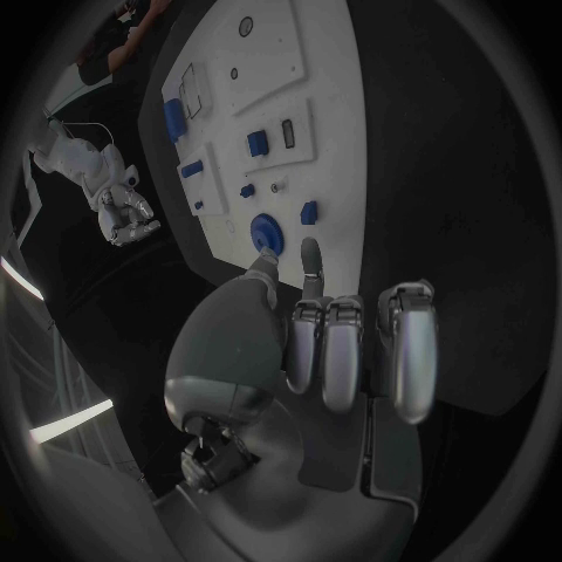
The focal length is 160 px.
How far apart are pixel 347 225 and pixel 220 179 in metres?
0.217

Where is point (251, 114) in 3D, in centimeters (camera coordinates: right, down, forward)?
(-3.9, -16.6, 15.1)

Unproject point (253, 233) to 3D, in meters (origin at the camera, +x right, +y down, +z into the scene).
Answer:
(-0.045, -0.060, 0.237)

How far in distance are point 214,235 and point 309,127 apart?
29.8 centimetres

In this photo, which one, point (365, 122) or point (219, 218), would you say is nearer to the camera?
point (365, 122)

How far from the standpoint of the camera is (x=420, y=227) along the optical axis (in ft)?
0.385

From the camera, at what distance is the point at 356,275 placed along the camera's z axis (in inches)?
7.41

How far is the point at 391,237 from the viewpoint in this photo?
14.2 centimetres

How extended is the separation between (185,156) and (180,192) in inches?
5.03

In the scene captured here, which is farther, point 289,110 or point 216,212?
point 216,212

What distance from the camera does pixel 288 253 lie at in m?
0.238

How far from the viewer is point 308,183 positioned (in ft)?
0.539

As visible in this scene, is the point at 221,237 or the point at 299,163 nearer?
the point at 299,163

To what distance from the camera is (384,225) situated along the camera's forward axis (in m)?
0.142

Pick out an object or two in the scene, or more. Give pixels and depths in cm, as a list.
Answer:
- knob (267, 227): 22.1 cm

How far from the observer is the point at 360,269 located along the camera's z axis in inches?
7.18

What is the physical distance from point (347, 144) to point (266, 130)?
0.090 meters

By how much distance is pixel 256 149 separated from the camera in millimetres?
149
